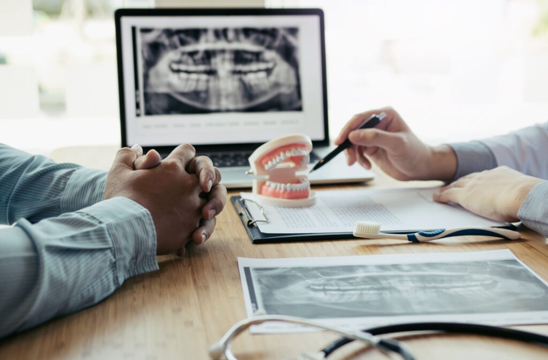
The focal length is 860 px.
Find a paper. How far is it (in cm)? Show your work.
Position in the image: (367, 209)
Edges: (251, 214), (503, 223)
Size in the image = sqrt((503 - 251)**2 + (223 - 214)**2) = 252 px
Physical size ~ 29.0 cm
Depth = focal length * physical size / size in the image = 860 * 29.0 / 252 = 99.0 cm
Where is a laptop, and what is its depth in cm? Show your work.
Position in the image: (227, 83)
Edges: (117, 54), (373, 175)
Size in the image = sqrt((373 - 117)**2 + (175 - 54)**2) = 283 px
Physical size ~ 42.4 cm
Depth = focal length * physical size / size in the image = 860 * 42.4 / 283 = 128.8 cm
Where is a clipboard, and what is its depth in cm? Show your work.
Position in the image: (284, 239)
Edges: (243, 223), (515, 227)
Size in the image = sqrt((515 - 243)**2 + (227 - 223)**2) = 272 px
Physical size ~ 28.8 cm
Depth = focal length * physical size / size in the image = 860 * 28.8 / 272 = 91.1 cm
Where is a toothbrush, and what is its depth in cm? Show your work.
Position in the image: (432, 234)
Edges: (353, 232), (519, 234)
Size in the image = sqrt((519 - 353)**2 + (234 - 232)**2) = 166 px
Physical size ~ 17.4 cm
Depth = focal length * physical size / size in the image = 860 * 17.4 / 166 = 90.1 cm
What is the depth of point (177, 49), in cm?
127.2
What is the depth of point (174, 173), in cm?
87.2
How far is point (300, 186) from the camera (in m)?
1.013
